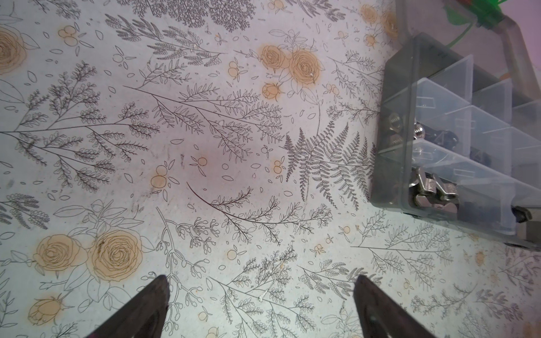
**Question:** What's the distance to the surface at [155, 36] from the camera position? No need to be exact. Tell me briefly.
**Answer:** Roughly 0.19 metres from the viewpoint.

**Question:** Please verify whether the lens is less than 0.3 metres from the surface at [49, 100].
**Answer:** yep

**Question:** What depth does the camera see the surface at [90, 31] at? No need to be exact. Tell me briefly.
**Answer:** About 0.17 metres.

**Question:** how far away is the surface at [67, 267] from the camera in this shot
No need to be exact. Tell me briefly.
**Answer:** Somewhere near 0.15 metres.

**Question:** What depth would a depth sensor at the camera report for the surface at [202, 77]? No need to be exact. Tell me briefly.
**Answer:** 0.20 metres or so.

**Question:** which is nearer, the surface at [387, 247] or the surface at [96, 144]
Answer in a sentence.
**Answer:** The surface at [96, 144] is closest.

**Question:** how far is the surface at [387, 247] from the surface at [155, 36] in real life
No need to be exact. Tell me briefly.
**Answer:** Roughly 0.34 metres in a straight line.

